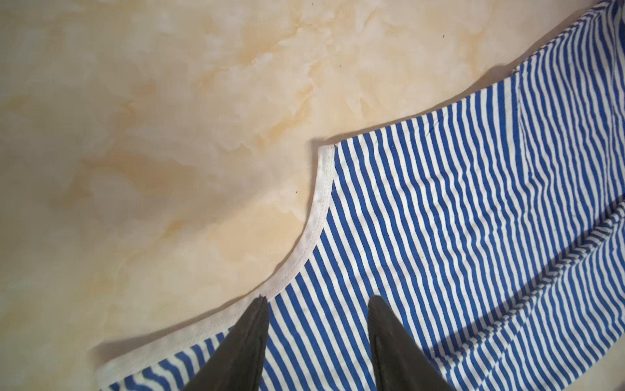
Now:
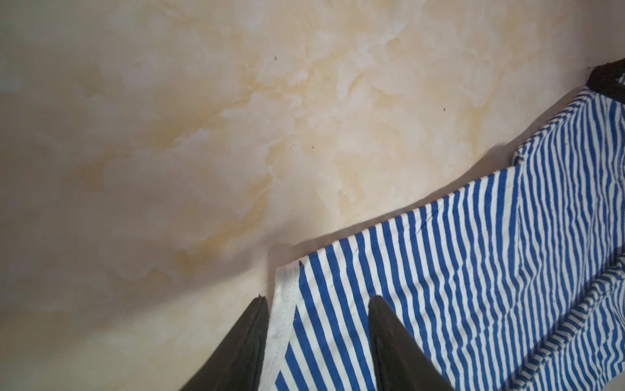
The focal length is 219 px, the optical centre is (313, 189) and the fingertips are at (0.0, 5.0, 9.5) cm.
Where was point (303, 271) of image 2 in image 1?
[337, 153]
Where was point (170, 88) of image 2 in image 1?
[249, 26]
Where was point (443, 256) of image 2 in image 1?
[451, 157]
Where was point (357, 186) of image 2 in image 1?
[375, 96]
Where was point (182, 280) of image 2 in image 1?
[258, 154]
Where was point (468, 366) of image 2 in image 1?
[483, 260]
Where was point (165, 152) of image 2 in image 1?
[247, 68]
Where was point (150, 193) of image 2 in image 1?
[239, 94]
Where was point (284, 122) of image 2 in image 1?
[320, 48]
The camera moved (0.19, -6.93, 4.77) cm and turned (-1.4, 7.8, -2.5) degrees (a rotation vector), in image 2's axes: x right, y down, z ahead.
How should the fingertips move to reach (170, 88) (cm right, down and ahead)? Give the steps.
In image 1: (249, 26)
Lens distortion: small, but non-square pixels can throw off triangulation
Estimated depth ≈ 9.2 cm
Right of the camera ≈ -6.1 cm
Down from the camera ≈ -4.0 cm
Offset = (right, down, depth) − fingertips = (-6.1, -4.0, 9.2) − (0.0, 5.0, 9.5) = (-6.1, -9.0, -0.3) cm
Would closing now pinch that exact spot? no
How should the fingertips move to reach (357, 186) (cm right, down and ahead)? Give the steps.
In image 1: (375, 96)
Lens distortion: small
With the camera's turn undone = (375, 96) rotated by (1.4, -7.8, 2.5) degrees = (348, 95)
Shift in y = 95 − 186 = -91 px
Pixels from centre = 95 − 189 = -94 px
Depth = (focal length × move down − pixels from centre × move ahead) ÷ shift = (219 × (-6.93) − (-94) × 4.77) ÷ (-91) = (-1517.67 − (-448.38)) ÷ (-91) = -1069.29 ÷ (-91) = 11.8 cm
Right of the camera = (x − centre x) × depth ÷ focal length = (357 − 313) × 11.8 ÷ 219 = 2.4 cm
Down from the camera = (y − centre y) × depth ÷ focal length = (186 − 189) × 11.8 ÷ 219 = -0.2 cm
Offset = (right, down, depth) − fingertips = (2.4, -0.2, 11.8) − (0.0, 5.0, 9.5) = (2.4, -5.2, 2.3) cm
Would closing now pinch that exact spot? no
